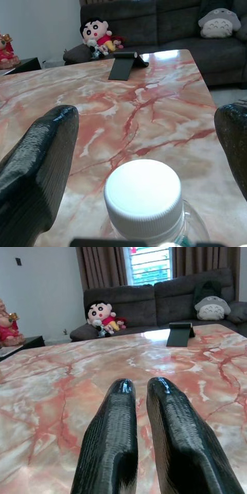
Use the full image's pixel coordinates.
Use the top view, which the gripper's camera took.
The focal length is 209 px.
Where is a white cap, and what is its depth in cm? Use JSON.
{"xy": [142, 201], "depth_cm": 8.2}
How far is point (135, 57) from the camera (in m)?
0.55
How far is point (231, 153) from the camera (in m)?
0.09
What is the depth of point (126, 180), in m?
0.09
